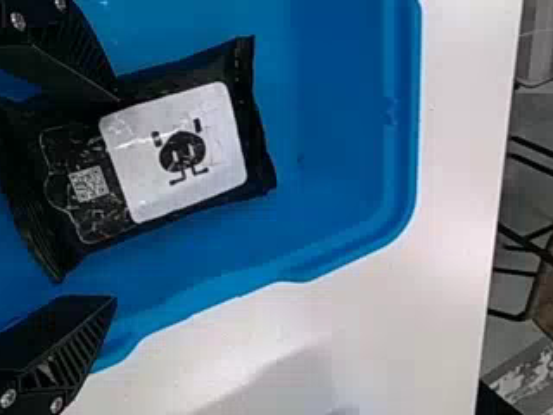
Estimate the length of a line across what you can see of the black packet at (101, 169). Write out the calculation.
True size ≈ 12.8 cm
Edge pixels: (2, 190), (264, 135)
Apparent size = sqrt((264 - 2)^2 + (190 - 135)^2) = 268 px
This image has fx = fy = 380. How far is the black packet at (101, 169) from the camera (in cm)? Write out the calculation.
Depth = focal length * true size / apparent size = 380 * 12.8 / 268 = 18.1 cm
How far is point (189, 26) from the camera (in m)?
0.198
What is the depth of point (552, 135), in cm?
164.9
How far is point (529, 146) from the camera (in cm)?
149.0
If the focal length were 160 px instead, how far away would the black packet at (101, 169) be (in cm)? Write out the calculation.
Depth = focal length * true size / apparent size = 160 * 12.8 / 268 = 7.6 cm
